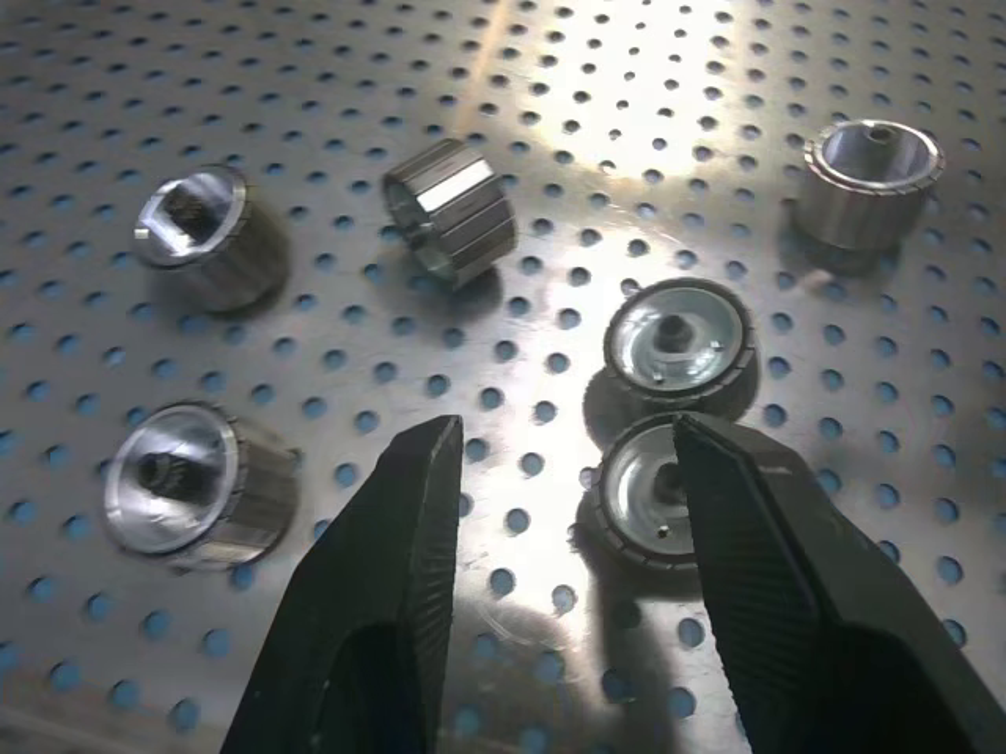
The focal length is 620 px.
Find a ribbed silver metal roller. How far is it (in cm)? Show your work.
Pixel: (451, 212)
Edge pixels: (419, 154), (488, 269)
Span in the image = √((488 - 419)² + (269 - 154)²) = 134 px
True span ≈ 3.5 cm
Depth = focal length · true span / span in the image = 620 · 3.5 / 134 = 16.2 cm
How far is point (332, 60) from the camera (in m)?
0.226
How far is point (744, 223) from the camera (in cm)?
19.0
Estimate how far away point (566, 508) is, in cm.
15.2
